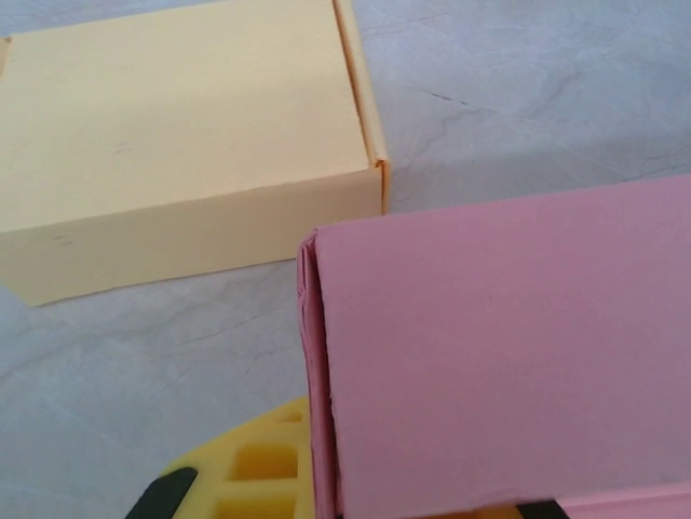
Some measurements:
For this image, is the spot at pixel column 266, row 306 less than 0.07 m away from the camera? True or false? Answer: False
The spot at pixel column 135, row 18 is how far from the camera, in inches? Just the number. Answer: 7.1
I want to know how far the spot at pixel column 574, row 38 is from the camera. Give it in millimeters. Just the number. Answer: 215
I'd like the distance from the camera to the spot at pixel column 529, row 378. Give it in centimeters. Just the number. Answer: 5.1
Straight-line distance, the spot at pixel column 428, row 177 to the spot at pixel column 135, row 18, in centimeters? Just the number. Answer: 14.3
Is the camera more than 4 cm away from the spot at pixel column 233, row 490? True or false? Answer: True
